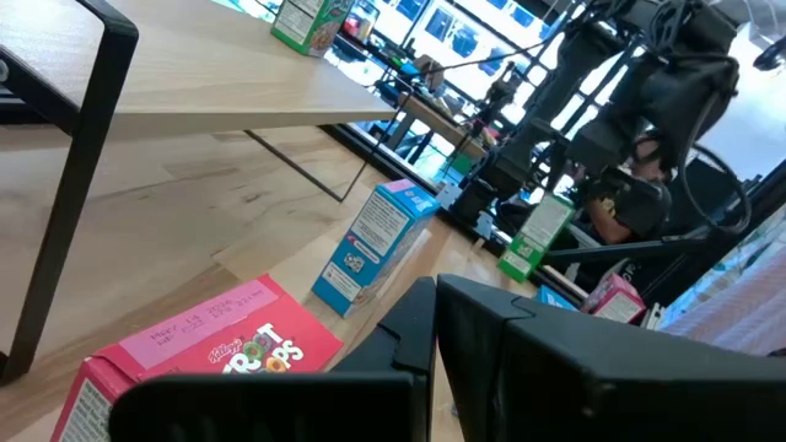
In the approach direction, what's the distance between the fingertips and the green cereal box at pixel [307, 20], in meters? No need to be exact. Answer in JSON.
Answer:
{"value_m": 0.37}
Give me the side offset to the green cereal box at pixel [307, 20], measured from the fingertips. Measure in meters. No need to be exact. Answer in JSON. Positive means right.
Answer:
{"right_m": -0.11}
